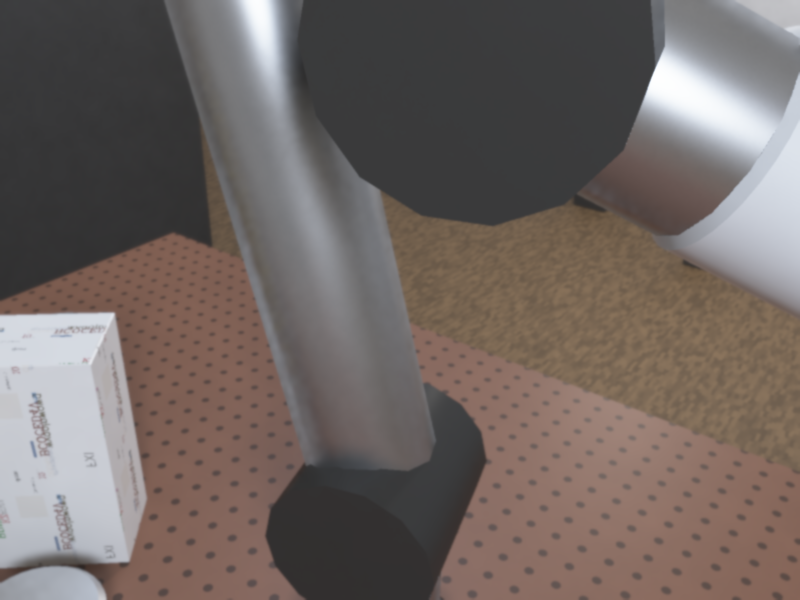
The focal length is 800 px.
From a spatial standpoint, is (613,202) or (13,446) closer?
(613,202)

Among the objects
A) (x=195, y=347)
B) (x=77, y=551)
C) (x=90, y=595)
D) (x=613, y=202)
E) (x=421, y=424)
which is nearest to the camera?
(x=613, y=202)

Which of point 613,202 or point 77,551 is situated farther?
point 77,551

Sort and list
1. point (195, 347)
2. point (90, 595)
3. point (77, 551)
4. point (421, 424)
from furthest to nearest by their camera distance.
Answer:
point (195, 347) > point (77, 551) > point (90, 595) > point (421, 424)

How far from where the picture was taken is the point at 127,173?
6.826 feet

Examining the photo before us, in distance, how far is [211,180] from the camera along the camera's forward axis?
3086 millimetres

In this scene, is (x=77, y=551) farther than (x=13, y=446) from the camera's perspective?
Yes

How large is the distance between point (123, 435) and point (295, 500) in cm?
24.5

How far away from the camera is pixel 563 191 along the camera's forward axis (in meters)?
0.196

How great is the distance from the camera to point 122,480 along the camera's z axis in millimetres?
565

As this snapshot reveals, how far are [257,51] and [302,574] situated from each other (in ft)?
0.818

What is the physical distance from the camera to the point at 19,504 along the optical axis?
1.788ft

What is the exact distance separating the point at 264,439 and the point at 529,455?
0.760ft

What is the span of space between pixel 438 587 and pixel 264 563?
191 millimetres

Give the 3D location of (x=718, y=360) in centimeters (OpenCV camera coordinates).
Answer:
(80.0, 15.2, 201.4)

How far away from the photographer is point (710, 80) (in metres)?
0.202

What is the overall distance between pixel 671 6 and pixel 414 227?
252.5cm

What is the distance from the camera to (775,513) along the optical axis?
63.5 centimetres

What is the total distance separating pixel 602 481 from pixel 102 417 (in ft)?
1.298

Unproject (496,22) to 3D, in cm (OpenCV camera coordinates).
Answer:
(2.2, -6.4, 18.4)

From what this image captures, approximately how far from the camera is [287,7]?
0.297 m

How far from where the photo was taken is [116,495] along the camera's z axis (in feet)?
1.801

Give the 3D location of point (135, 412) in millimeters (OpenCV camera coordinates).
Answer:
(-243, 103, 736)
